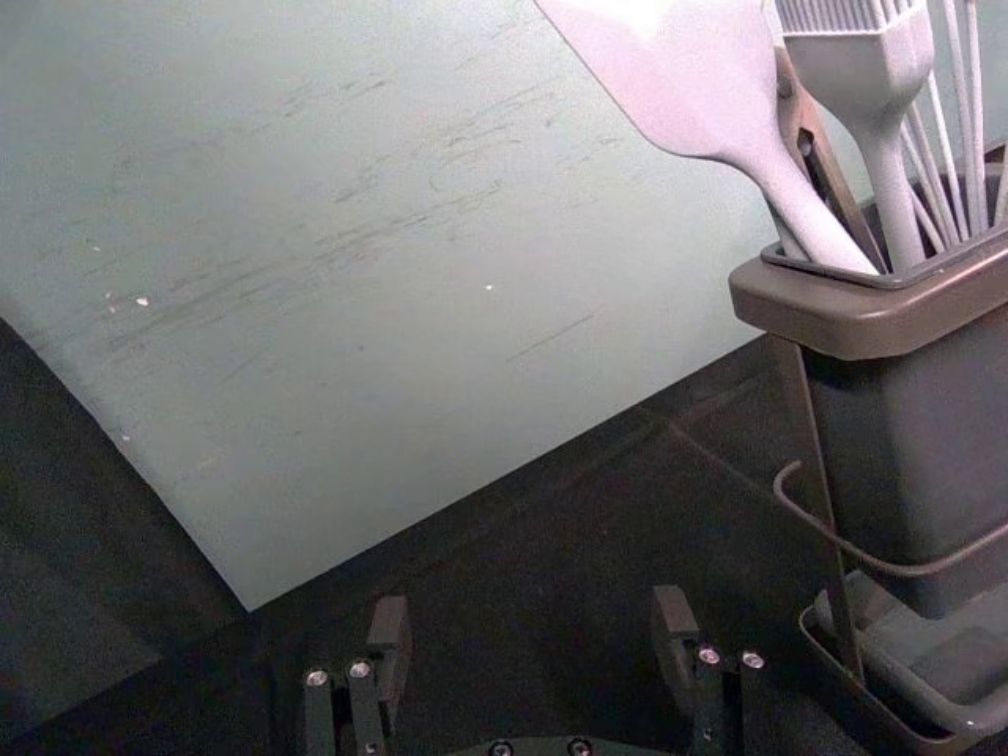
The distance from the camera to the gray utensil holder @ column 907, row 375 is fifteen centimetres.
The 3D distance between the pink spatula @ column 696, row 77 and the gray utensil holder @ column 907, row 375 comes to nine centimetres.
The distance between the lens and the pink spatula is fifteen centimetres.
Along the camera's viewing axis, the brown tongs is seventeen centimetres out.
